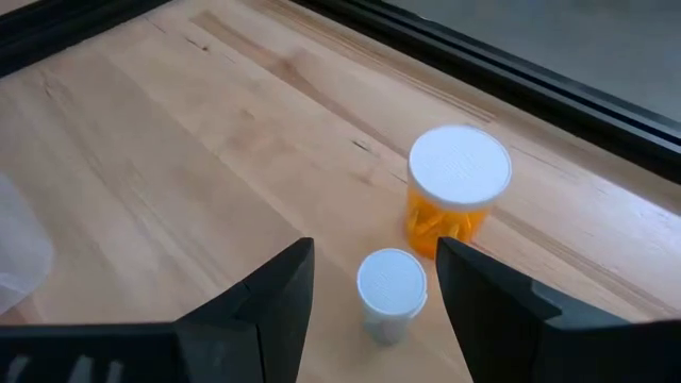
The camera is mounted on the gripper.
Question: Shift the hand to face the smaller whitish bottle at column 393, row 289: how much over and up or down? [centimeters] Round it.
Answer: right 1, down 2

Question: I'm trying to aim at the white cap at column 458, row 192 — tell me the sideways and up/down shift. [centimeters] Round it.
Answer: right 4, up 0

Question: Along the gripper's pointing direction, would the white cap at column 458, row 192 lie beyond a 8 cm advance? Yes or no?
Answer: no

